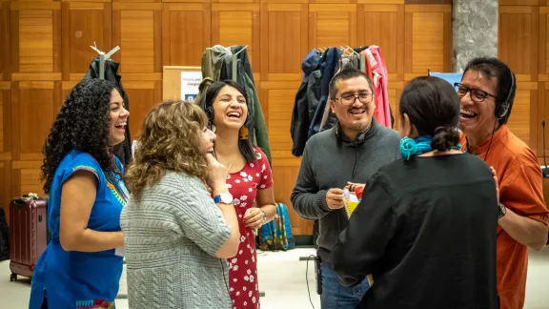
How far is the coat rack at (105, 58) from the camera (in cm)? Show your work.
Opposite edges: (94, 42), (103, 78)
Actual size ≈ 33.0 cm
Size in the image = sqrt((103 - 94)^2 + (78 - 42)^2) = 37 px
Focal length ≈ 630 px
Distance = focal length * actual size / size in the image = 630 * 33.0 / 37 = 561.9 cm
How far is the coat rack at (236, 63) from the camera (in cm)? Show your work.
Opposite edges: (243, 45), (233, 81)
Actual size ≈ 31.1 cm
Size in the image = sqrt((243 - 233)^2 + (81 - 45)^2) = 37 px
Distance = focal length * actual size / size in the image = 630 * 31.1 / 37 = 529.5 cm
